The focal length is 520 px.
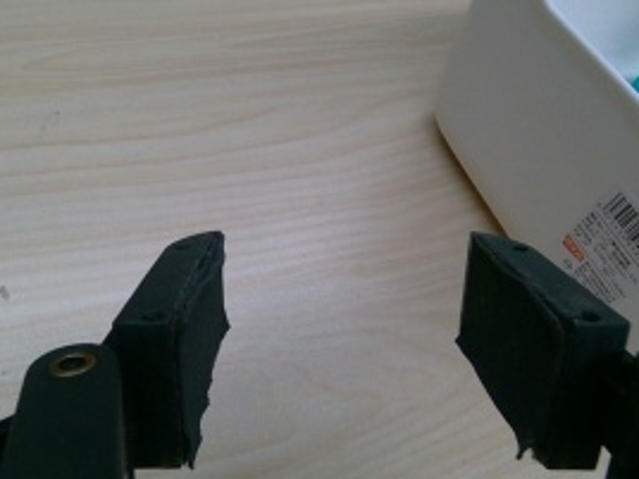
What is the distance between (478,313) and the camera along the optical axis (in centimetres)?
10.0

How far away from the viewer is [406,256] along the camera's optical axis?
0.21m

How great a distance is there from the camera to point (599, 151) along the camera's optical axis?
0.528 feet

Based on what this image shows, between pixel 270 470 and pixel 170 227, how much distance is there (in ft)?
0.32

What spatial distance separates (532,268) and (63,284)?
0.15 meters

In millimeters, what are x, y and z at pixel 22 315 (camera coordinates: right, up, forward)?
(-99, -26, 168)

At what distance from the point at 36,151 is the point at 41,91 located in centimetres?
3.5

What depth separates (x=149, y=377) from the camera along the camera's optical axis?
7.3cm

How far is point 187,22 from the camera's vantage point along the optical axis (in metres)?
0.27

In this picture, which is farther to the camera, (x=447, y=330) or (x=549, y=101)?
(x=447, y=330)

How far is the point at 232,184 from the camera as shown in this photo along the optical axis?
0.21 meters

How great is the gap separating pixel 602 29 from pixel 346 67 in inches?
5.35

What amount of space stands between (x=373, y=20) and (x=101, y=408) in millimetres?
285

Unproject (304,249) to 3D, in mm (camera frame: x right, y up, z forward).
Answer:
(-6, -4, 203)

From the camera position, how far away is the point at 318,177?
22.5 cm

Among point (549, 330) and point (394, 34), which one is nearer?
point (549, 330)

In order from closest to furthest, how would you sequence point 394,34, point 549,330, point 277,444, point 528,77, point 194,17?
point 549,330, point 277,444, point 528,77, point 194,17, point 394,34

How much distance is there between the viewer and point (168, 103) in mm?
234

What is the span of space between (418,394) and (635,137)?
0.10 metres

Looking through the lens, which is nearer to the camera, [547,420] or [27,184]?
[547,420]

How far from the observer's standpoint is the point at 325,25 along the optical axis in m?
0.29

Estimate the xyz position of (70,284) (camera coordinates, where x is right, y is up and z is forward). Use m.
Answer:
(-0.087, -0.016, 0.177)

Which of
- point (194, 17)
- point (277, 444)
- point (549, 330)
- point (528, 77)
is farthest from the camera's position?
point (194, 17)
